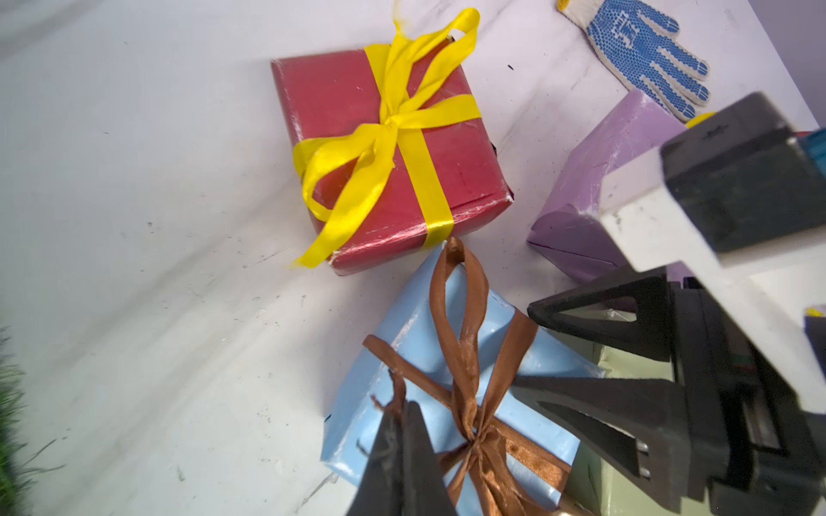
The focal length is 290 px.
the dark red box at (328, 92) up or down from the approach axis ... Up.
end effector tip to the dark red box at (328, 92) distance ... 18.8 cm.
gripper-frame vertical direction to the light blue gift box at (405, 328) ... Down.
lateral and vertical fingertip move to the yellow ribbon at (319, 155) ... 4.8 cm left, 6.1 cm up.
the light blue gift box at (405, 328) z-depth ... 17.2 cm.
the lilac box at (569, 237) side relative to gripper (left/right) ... Right.
